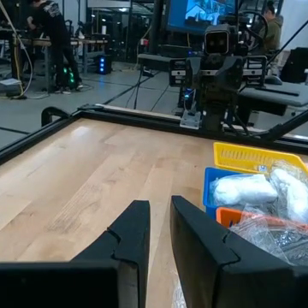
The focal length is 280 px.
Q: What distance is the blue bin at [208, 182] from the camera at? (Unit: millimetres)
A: around 418 mm
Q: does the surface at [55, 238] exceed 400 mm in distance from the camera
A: no
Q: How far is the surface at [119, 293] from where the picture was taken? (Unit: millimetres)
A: around 36 mm
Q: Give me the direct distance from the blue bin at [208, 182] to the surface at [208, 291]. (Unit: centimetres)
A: around 35.7 cm
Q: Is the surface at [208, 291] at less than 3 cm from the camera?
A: no
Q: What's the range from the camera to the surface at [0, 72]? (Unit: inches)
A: around 183.0 in
